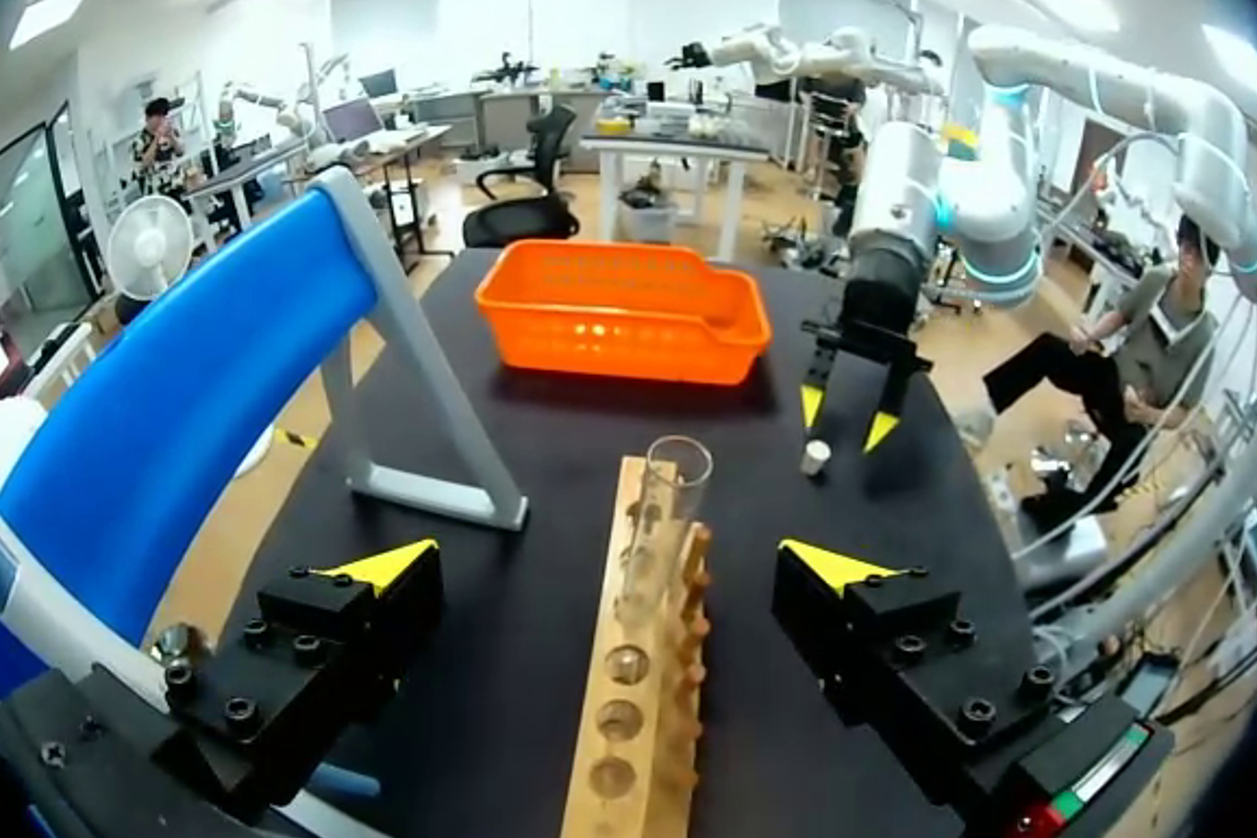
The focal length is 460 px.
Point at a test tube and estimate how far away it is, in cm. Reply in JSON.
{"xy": [677, 475], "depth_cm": 15.0}
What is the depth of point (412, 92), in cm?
429.4
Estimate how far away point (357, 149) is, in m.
1.52
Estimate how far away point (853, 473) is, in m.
0.39
